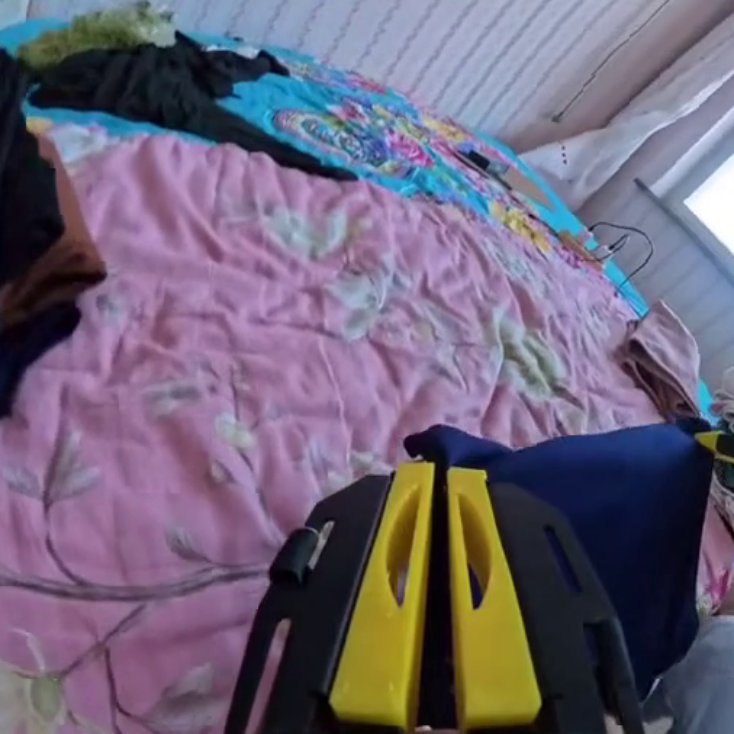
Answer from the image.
Input: Is the spot at (212, 385) or the spot at (485, 109) the nearer one?
Output: spot at (212, 385)
Input: How far are the spot at (150, 212) and the spot at (707, 630) from each other? Give it in centimetres.
Output: 95.2
Input: What is the distance between the camera and the pink quilt @ (227, 331)? Give it in centimetres.
Output: 35.8
